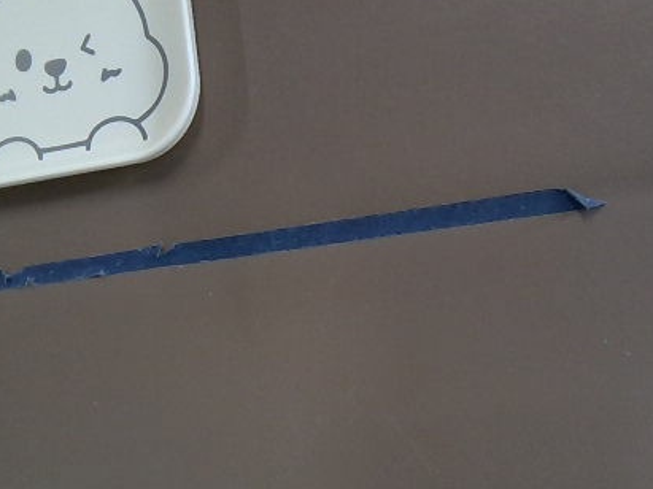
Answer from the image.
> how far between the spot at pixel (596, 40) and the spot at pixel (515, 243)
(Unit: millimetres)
85 millimetres
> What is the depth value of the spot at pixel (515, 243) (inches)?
11.4 inches
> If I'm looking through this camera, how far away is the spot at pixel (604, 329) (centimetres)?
27.9 centimetres
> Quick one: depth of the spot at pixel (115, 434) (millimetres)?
338 millimetres
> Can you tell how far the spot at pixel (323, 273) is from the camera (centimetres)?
31.3 centimetres
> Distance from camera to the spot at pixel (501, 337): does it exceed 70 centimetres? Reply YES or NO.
NO
